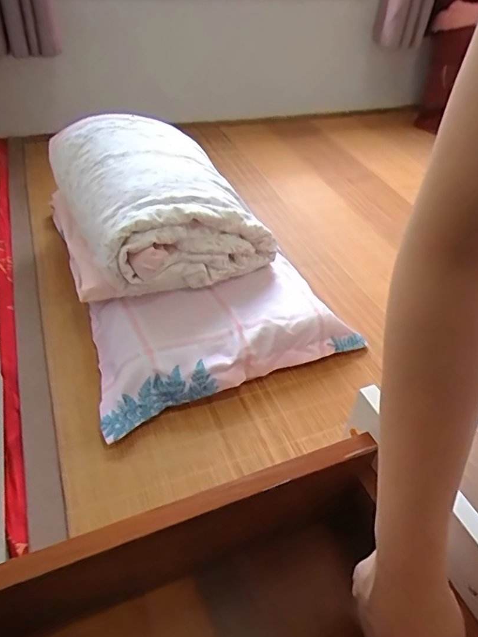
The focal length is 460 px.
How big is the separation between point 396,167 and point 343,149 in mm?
214

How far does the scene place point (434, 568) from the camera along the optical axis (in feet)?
0.98

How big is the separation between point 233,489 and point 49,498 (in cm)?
39.6

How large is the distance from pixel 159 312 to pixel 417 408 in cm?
60.9

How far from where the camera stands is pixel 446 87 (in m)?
1.88

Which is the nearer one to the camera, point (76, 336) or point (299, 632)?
point (299, 632)

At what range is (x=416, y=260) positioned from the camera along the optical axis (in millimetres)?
268

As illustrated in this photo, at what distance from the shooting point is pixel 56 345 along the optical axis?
85.7 centimetres

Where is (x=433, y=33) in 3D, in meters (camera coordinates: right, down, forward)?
(0.759, -1.114, 1.781)

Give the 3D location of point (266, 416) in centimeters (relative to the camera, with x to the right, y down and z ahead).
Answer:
(4.6, 16.4, 77.2)

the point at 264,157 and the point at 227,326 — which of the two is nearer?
the point at 227,326

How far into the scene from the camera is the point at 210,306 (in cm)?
86.9

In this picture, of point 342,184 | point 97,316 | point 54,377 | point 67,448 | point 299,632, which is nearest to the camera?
point 299,632

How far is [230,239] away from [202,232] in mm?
62

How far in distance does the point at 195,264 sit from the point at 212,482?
37.6 centimetres

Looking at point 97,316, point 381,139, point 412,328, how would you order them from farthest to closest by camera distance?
point 381,139
point 97,316
point 412,328

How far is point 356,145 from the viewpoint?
70.67 inches

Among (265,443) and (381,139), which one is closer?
(265,443)

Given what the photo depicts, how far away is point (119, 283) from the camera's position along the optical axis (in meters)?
0.80

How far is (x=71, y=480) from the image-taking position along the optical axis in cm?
67.5

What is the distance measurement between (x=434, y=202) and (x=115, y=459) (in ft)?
1.95

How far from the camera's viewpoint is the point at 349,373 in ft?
2.80

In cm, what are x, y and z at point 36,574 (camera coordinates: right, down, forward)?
(-14.5, 18.3, 33.2)
